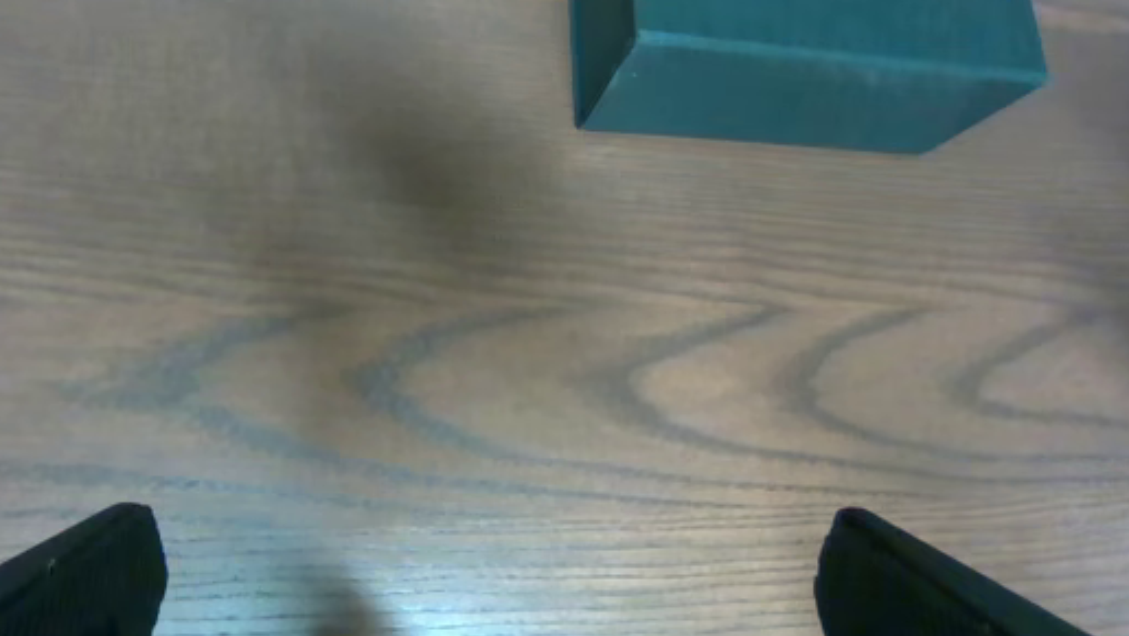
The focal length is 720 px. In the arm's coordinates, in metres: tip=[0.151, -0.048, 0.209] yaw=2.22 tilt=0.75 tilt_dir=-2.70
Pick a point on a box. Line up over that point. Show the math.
Box: pixel (814, 20)
Spot straight below the gripper: (386, 507)
Gap right in the image ≈ 0.168 m
Gap up in the image ≈ 0.201 m
Image right, in the arm's axes = (cos(yaw), sin(yaw)) = (cos(2.22), sin(2.22)) = (-0.605, 0.797)
Image up, in the arm's axes = (-sin(yaw), cos(yaw)) = (-0.797, -0.605)
Move = gap right × image right + gap up × image up = 0.168 × (-0.605, 0.797) + 0.201 × (-0.797, -0.605) = (-0.262, 0.012) m
Target = tip + move = (0.151, -0.048) + (-0.262, 0.012) = (-0.111, -0.036) m
Distance to move = √((-0.262)² + 0.012²) = 0.262 m
Lined up before moving (within 0.02 m)? 0.262 ≥ 0.02, so no
